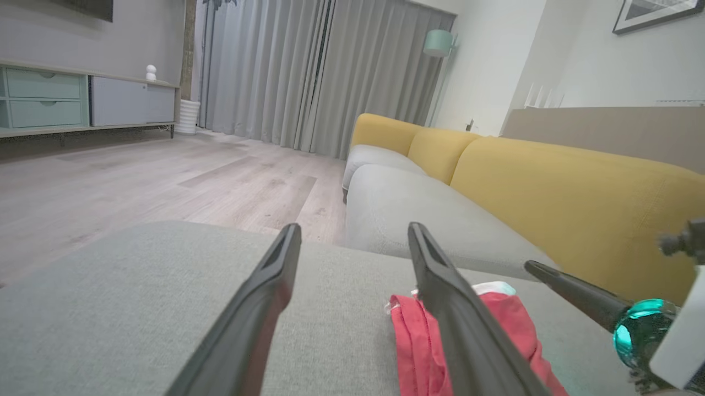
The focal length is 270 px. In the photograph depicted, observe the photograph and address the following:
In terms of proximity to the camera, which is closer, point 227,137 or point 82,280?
point 82,280

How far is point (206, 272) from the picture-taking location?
31.6 cm

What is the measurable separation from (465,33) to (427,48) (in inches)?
16.27

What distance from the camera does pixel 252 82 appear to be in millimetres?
3361

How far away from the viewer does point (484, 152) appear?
1401mm

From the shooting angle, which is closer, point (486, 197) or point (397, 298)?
point (397, 298)

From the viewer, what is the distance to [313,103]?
11.391 feet

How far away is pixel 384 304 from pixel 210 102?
152.90 inches

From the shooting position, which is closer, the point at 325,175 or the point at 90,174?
the point at 90,174

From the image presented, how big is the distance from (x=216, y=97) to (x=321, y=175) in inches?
79.53

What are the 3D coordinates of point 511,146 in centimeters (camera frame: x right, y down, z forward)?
(73.3, -29.4, 122.8)

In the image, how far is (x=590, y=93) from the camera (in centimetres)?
146.6

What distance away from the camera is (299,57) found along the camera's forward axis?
10.803ft

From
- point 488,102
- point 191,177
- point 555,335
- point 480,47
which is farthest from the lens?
point 480,47

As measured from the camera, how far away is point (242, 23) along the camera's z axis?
10.333ft

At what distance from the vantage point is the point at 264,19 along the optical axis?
3.144m

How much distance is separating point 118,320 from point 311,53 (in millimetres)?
3685

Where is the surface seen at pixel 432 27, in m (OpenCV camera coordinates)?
(0.987, -2.252, 3.257)

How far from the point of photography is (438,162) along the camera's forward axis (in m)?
1.913

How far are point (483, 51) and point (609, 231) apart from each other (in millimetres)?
2222

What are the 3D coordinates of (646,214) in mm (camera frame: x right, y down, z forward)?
(702, 10, 609)

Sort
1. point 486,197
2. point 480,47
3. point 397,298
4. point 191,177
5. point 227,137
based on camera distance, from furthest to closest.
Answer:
1. point 227,137
2. point 480,47
3. point 191,177
4. point 486,197
5. point 397,298

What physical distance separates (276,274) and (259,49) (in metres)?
3.896
